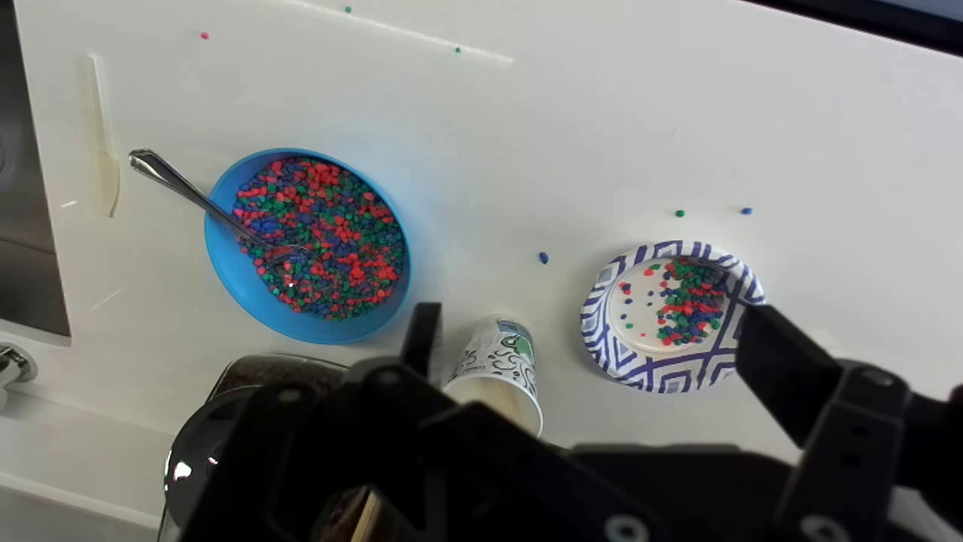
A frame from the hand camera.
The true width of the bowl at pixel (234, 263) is 17.8 centimeters.
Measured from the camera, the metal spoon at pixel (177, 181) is 42.2 centimeters away.
